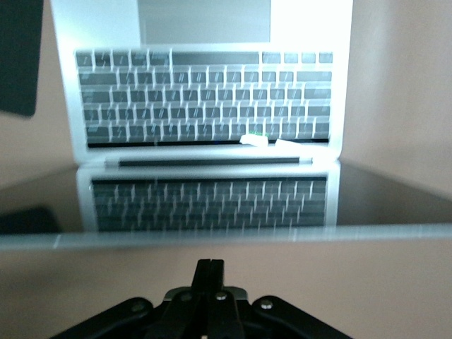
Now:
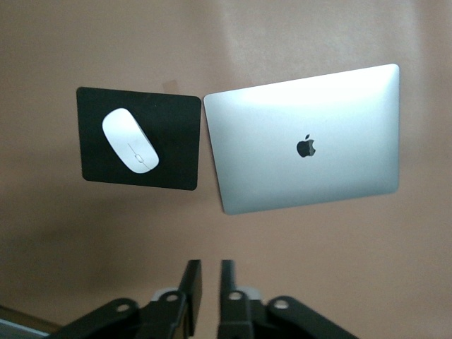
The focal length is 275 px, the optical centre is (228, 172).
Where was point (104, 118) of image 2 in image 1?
out of view
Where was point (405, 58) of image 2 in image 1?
out of view
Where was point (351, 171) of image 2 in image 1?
[275, 116]
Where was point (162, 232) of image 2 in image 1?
out of view
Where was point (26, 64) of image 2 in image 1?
out of view
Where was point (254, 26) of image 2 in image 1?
out of view
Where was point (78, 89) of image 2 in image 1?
out of view
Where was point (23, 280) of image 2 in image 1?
out of view
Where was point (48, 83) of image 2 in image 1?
out of view
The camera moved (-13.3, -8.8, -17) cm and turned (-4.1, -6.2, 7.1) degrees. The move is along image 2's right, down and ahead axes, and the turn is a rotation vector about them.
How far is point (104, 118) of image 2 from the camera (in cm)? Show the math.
Match in image 1: out of view, so can't triangulate
Depth ≈ 43.9 cm
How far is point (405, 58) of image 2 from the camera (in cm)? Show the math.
Match in image 1: out of view, so can't triangulate
Depth ≈ 41.0 cm
